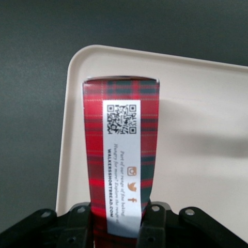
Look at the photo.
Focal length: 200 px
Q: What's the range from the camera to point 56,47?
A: The camera is 10.0 in from point 56,47.
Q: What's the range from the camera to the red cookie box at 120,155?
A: The camera is 4.3 in from the red cookie box at 120,155.
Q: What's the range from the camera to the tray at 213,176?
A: The camera is 10.3 in from the tray at 213,176.
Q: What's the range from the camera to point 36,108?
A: The camera is 10.3 in from point 36,108.
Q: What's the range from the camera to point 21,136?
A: The camera is 10.4 in from point 21,136.
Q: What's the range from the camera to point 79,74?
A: The camera is 10.0 in from point 79,74.
